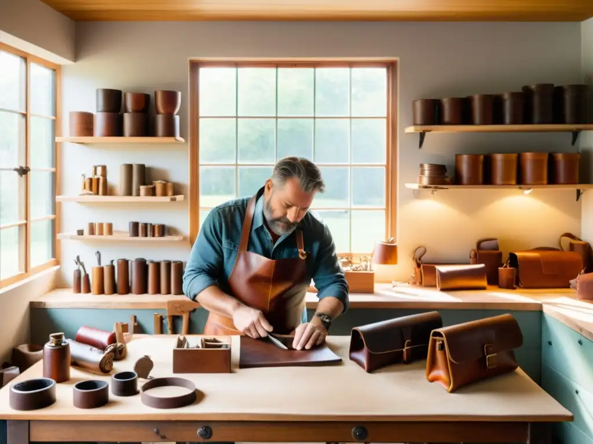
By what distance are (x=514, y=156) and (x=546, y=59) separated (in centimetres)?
88

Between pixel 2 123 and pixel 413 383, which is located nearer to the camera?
pixel 413 383

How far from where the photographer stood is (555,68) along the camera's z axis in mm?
4707

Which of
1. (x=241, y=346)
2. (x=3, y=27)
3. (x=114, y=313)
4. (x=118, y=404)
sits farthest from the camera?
(x=114, y=313)

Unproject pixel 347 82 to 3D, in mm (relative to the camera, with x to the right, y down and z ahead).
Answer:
(402, -1109, 4824)

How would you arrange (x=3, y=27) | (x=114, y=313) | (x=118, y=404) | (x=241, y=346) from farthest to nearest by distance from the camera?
(x=114, y=313)
(x=3, y=27)
(x=241, y=346)
(x=118, y=404)

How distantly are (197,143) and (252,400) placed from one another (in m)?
3.06

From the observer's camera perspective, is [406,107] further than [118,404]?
Yes

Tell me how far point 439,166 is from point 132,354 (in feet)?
8.93

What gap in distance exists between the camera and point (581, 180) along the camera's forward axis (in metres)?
4.70

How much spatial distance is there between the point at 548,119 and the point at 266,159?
2126 millimetres

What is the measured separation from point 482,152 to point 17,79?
3428mm

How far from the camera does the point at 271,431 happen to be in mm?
2025

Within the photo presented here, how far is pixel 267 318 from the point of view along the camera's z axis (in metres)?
3.09

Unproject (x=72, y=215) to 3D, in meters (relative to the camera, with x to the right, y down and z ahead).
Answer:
(-1.75, -0.05, 4.75)

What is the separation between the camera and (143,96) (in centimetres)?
450

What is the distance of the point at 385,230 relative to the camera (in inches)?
191

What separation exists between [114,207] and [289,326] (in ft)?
7.24

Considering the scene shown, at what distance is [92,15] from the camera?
4488mm

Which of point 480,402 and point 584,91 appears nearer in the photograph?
point 480,402

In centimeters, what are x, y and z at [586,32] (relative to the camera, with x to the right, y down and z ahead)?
(221, -145, 463)

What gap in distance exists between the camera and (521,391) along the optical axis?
7.29ft

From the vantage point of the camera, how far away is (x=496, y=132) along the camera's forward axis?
4.71 m
